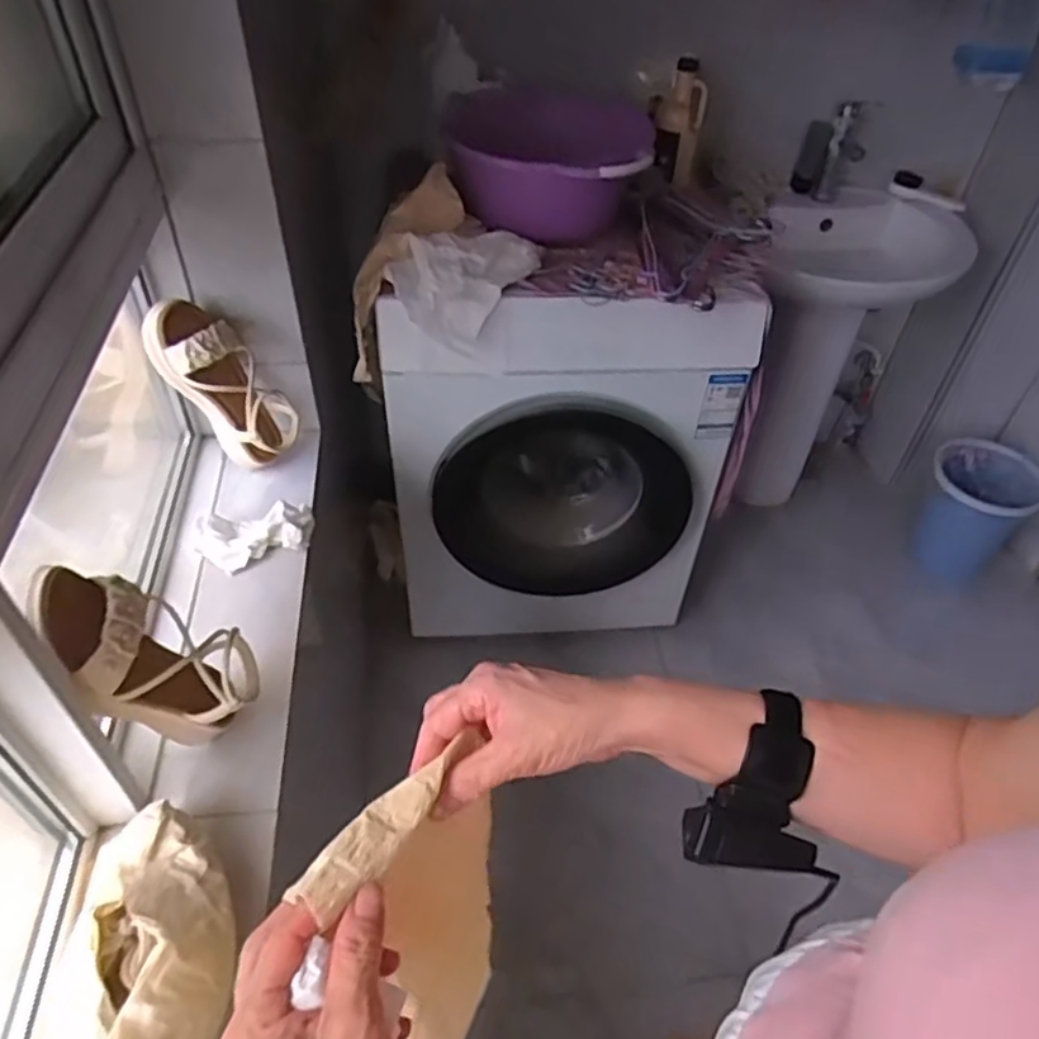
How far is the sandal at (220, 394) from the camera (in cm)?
100.3
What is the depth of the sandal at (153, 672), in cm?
69.2
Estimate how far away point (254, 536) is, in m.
0.940
